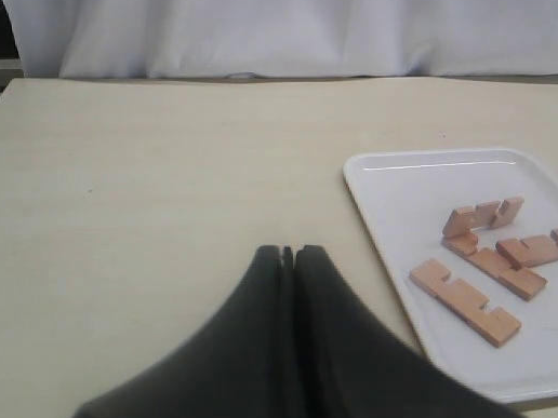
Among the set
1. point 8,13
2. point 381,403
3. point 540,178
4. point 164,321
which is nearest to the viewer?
point 381,403

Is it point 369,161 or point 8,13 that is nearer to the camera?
point 369,161

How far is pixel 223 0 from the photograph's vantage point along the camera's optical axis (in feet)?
1.995

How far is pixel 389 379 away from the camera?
0.225ft

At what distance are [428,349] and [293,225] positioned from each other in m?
0.155

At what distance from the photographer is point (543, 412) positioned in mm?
300

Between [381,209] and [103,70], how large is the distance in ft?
1.342

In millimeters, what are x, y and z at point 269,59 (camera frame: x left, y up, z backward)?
(12, 187, -654)

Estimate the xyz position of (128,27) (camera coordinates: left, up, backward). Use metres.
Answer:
(0.180, 0.216, -0.629)

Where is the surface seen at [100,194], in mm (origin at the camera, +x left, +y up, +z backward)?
(156, 13, -473)

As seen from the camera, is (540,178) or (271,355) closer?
(271,355)

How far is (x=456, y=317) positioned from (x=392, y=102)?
0.342m

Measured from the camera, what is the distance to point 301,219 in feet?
1.459

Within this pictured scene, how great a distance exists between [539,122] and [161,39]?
0.451 metres

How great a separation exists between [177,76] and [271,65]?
11.9cm

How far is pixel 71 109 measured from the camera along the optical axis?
1.967 feet

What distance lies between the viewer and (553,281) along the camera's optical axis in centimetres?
38.3

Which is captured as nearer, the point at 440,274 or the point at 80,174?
the point at 440,274

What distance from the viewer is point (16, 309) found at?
369 mm

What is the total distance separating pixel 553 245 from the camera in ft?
1.330

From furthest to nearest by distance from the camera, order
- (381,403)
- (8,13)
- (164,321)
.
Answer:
1. (8,13)
2. (164,321)
3. (381,403)

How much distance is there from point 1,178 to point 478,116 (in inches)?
19.59

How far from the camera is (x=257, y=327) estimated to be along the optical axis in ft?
0.272
